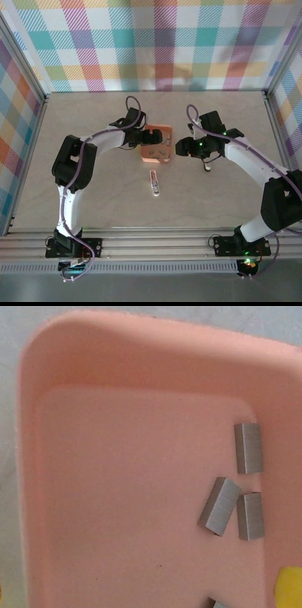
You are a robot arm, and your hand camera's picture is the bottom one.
Q: How far should the hand move laterally to line up with the salmon-orange tray at (x=124, y=367)? A rough figure will do.
A: Best guess: 4 millimeters to the left.
Q: What's the depth of the salmon-orange tray at (x=124, y=367) in this frame? A rough figure will do.
A: Around 103 millimeters.
